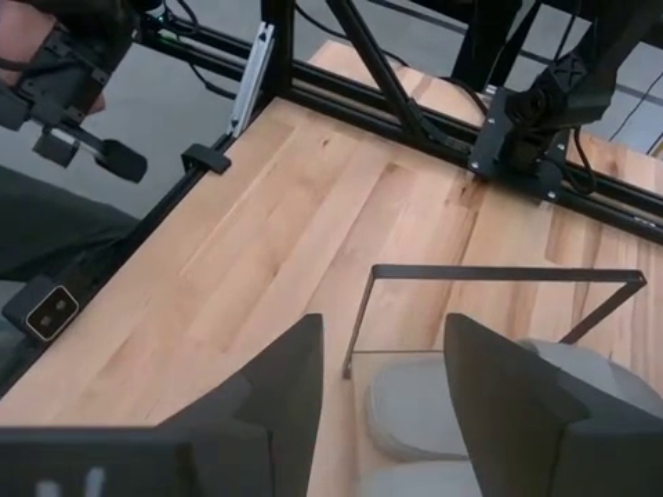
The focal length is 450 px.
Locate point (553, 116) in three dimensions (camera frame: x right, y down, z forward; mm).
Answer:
(259, -154, 512)

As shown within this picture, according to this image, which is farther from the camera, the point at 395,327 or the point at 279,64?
the point at 279,64

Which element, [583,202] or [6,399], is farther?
[583,202]

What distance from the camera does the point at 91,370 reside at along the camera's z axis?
0.418 m

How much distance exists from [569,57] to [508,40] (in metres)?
0.416

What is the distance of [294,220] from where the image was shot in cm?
54.1

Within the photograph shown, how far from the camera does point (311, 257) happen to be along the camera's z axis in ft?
1.679

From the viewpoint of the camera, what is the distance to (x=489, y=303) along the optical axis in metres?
0.498

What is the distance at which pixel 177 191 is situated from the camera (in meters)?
0.551

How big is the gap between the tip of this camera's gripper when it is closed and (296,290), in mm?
382

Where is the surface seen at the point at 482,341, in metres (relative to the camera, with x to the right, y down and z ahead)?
(0.030, 0.018, 0.086)

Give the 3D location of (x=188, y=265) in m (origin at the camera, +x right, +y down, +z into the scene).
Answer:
(-0.155, 0.019, 0.491)

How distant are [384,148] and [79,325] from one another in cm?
43.0

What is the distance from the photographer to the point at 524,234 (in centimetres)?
56.2

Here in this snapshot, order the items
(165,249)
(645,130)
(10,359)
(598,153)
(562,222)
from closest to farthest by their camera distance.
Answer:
(10,359), (165,249), (562,222), (598,153), (645,130)

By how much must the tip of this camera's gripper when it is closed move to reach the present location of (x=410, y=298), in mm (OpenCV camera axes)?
(74, 37, 383)

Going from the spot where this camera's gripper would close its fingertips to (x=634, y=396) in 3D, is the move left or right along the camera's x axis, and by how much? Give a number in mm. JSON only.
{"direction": "right", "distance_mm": 242}

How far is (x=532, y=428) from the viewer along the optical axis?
6.5cm

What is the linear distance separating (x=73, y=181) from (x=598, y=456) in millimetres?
1830

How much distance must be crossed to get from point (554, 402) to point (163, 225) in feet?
1.672

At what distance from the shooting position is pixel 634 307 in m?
0.513

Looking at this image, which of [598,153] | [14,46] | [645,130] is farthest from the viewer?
[645,130]

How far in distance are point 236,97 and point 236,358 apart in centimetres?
35.7

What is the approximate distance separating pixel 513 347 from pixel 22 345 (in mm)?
473

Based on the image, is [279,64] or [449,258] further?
[279,64]

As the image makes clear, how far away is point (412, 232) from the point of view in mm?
547

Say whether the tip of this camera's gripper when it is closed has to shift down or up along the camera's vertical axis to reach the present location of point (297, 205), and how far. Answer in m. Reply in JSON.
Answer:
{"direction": "up", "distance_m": 0.073}
